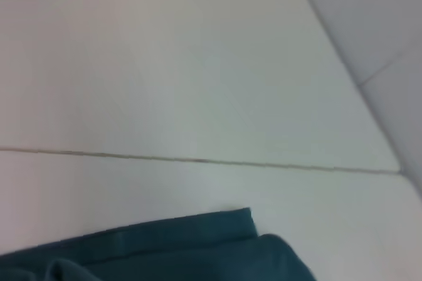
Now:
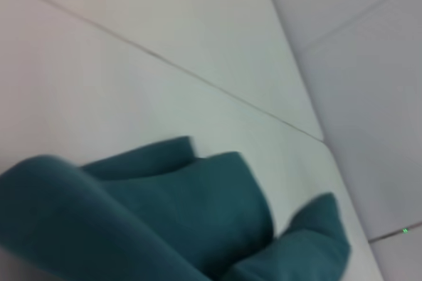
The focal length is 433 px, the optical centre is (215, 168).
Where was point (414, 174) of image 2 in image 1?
out of view
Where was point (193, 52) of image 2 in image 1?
[237, 138]
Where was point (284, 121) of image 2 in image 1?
[346, 167]
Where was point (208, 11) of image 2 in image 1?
[251, 83]
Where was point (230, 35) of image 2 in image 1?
[277, 98]
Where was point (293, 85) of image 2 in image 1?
[356, 118]
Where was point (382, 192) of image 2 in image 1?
out of view
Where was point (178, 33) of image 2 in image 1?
[220, 125]
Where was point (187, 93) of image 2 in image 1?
[233, 186]
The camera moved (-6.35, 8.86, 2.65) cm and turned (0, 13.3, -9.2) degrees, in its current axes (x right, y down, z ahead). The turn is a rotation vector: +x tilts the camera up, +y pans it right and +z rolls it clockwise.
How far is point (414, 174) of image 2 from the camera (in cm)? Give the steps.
In image 1: out of view, so can't triangulate
Depth ≈ 72.6 cm
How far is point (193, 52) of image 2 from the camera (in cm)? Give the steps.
In image 1: (237, 138)
Lens distortion: small
With the camera's turn undone = (237, 138) rotated by (0, -13.3, 9.2) degrees = (141, 133)
Shift in y = 133 - 52 = 81 px
Pixels from centre = 133 - 168 = -35 px
Depth = (focal length · move down - pixels from centre · move ahead) / shift = (433 · 8.86 - (-35) · 2.65) / 81 = (3836.38 - (-92.75)) / 81 = 3929.13 / 81 = 48.5 cm
